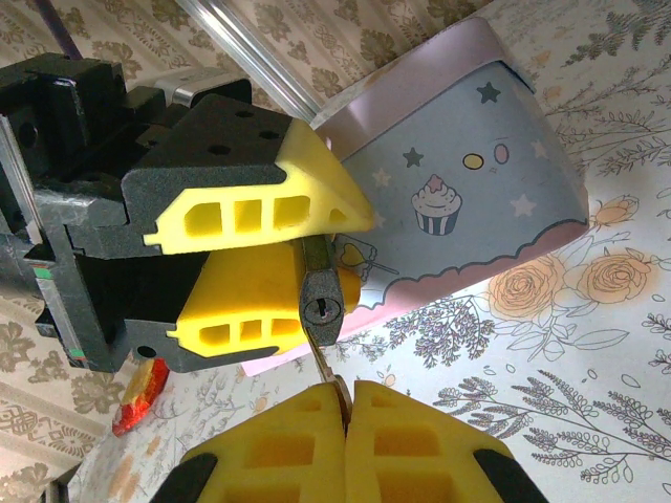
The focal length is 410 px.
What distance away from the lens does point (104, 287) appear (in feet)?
0.39

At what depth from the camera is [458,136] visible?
12.5 cm

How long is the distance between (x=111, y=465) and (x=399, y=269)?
462mm

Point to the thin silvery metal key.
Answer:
[318, 358]

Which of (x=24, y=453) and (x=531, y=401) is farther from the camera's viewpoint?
(x=24, y=453)

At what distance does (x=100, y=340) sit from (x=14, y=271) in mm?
30

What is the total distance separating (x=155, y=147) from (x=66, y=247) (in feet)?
0.11

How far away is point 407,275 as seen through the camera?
147 millimetres

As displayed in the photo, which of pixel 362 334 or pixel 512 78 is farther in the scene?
pixel 362 334

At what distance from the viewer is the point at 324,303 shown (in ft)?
0.40

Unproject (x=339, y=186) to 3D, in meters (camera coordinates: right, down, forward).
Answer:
(0.000, -0.019, 0.121)

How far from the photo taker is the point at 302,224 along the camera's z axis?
0.12 metres

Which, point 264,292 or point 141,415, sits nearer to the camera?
point 264,292

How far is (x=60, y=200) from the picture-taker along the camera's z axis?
3.78 inches

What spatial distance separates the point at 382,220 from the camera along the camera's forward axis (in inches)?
5.68

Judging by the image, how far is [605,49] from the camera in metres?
0.28

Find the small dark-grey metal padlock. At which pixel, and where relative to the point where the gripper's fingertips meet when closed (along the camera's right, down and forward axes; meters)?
[321, 306], offset (-0.006, -0.019, 0.028)

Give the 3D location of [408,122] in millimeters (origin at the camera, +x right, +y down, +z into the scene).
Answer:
(22, -41, 130)
